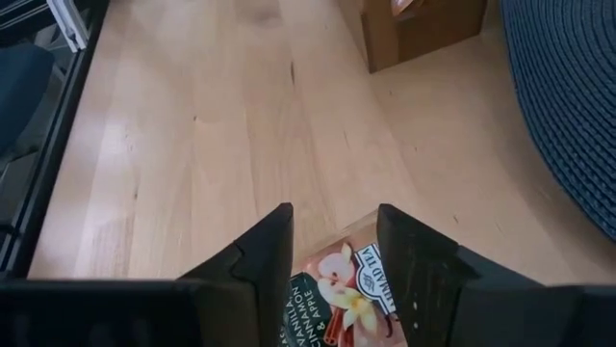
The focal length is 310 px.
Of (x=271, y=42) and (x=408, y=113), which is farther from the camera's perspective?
(x=271, y=42)

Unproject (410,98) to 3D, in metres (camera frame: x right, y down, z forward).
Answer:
(0.067, -0.049, 0.206)

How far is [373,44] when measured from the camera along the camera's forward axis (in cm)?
20.5

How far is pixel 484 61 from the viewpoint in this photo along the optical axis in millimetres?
204

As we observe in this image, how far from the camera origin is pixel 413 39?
206 millimetres

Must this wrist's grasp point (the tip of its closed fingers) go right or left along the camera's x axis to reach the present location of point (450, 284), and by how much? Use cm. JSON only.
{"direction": "right", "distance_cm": 1.8}

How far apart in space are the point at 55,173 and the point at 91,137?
0.149ft

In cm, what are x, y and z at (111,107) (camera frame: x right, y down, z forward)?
(-19.4, -6.4, 30.4)

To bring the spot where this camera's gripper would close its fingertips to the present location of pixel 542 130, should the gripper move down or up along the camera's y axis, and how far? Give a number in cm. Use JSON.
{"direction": "up", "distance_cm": 4.0}

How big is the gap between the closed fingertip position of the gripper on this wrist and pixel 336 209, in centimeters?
7.4

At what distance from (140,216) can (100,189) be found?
5.7 centimetres

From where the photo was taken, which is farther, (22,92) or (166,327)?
(22,92)

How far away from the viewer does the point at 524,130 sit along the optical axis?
17.5cm

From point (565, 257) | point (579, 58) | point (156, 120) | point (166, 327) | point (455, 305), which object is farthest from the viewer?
point (156, 120)

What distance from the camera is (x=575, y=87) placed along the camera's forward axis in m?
0.17

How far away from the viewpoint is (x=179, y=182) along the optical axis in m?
0.23

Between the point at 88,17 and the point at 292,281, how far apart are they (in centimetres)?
46.6

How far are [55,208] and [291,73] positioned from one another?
0.22 metres

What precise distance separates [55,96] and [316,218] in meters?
0.34

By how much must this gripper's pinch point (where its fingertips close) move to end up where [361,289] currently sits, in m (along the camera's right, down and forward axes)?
(0.016, 0.039, 0.046)

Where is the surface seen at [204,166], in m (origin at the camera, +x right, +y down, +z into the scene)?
(-0.076, -0.005, 0.229)

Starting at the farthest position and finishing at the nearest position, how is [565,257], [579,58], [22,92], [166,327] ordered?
1. [22,92]
2. [579,58]
3. [565,257]
4. [166,327]

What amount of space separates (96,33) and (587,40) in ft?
1.64

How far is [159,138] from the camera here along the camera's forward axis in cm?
26.0

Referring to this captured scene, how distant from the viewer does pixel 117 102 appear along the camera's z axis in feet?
1.00

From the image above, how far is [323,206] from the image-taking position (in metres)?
0.19

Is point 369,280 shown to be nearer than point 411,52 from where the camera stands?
Yes
